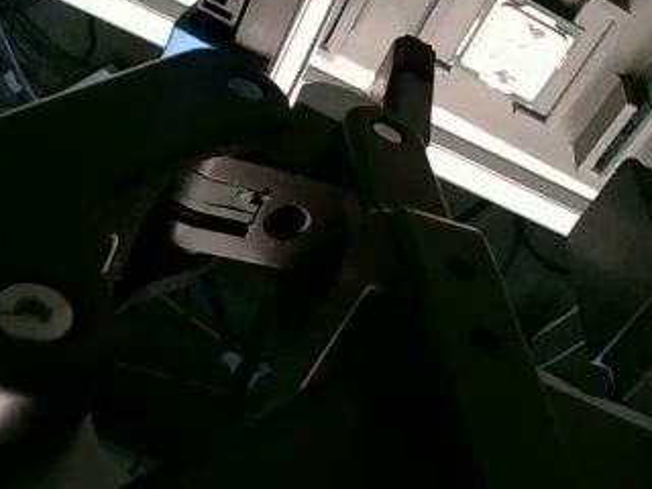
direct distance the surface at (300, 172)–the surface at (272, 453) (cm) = 4.7
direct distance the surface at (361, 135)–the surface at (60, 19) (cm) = 127.1
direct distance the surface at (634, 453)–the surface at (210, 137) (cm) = 6.0
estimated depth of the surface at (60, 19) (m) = 1.270
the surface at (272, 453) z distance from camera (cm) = 7.1
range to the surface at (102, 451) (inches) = 2.9
